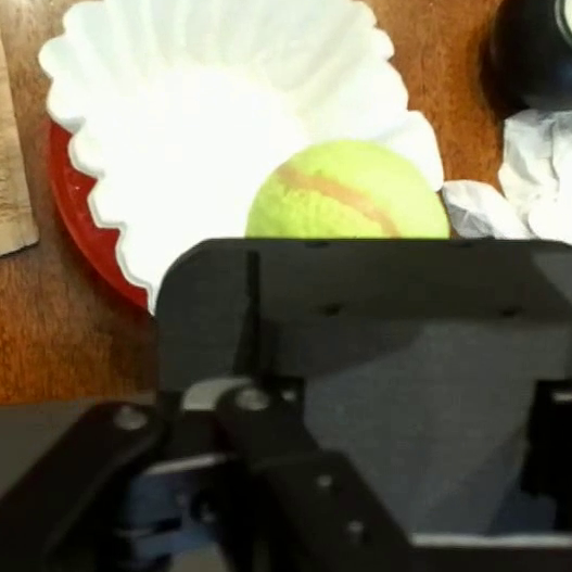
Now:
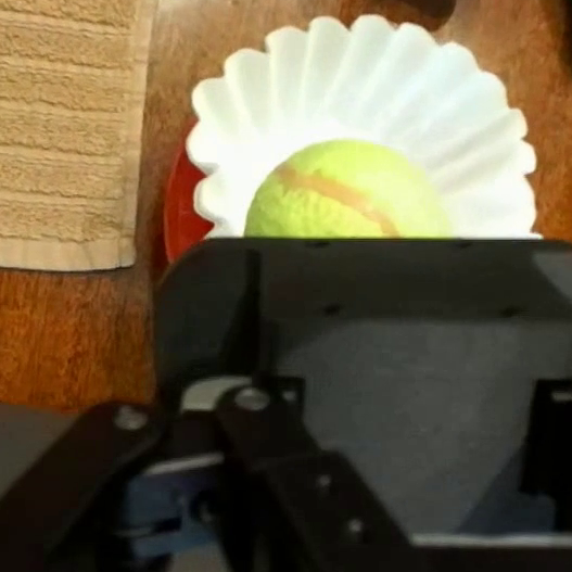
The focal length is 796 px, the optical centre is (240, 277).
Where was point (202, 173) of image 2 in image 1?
[69, 130]
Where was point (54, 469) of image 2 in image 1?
on the gripper
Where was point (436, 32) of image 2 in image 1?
out of view
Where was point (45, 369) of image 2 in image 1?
out of view
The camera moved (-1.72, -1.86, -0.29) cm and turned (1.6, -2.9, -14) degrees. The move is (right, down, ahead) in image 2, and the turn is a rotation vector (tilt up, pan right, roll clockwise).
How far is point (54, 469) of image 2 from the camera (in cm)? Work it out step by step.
Same point in image 1: it moves with the camera, so can't triangulate
Depth by eye ≈ 10.6 cm
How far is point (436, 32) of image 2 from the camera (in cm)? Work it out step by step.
Same point in image 1: out of view, so can't triangulate
Depth by eye ≈ 38.4 cm
